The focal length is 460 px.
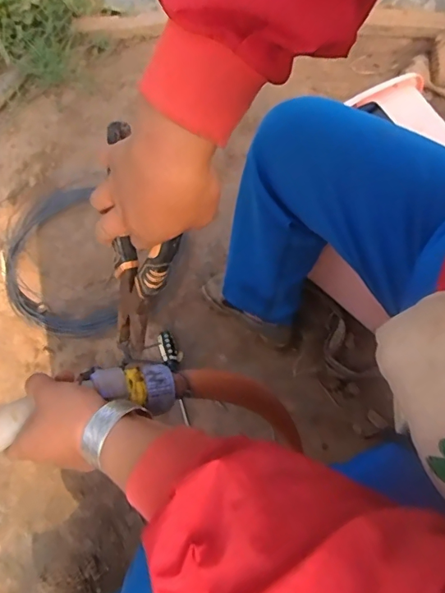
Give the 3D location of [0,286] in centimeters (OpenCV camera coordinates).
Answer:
(-53.4, -2.5, 111.5)

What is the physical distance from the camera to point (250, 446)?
0.295 meters

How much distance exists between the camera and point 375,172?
52.4 cm

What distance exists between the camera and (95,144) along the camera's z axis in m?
1.361

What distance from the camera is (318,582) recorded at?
0.719 ft

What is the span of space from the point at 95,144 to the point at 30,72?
389mm

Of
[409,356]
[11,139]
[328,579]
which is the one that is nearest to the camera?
[328,579]

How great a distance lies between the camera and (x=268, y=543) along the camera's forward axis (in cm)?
24.1

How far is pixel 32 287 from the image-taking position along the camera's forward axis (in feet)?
3.631

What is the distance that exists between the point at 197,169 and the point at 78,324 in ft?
2.702

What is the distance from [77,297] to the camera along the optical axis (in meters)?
1.081

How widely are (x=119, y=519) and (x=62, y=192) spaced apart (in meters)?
0.836

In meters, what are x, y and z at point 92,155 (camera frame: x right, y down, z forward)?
(-0.372, -0.403, 1.327)

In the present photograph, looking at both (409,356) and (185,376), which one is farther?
(185,376)

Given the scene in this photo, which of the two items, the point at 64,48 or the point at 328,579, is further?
the point at 64,48

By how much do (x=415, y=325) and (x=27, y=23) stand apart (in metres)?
1.709

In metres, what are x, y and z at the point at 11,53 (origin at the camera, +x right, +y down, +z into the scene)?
(-0.686, -0.791, 1.512)

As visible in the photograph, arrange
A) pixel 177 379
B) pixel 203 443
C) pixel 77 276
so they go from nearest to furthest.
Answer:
pixel 203 443, pixel 177 379, pixel 77 276

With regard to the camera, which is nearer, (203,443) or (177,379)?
(203,443)

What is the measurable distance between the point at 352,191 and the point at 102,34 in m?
1.530

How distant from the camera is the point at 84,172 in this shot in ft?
4.190

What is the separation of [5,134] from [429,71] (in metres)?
1.258

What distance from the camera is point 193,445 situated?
0.312 m
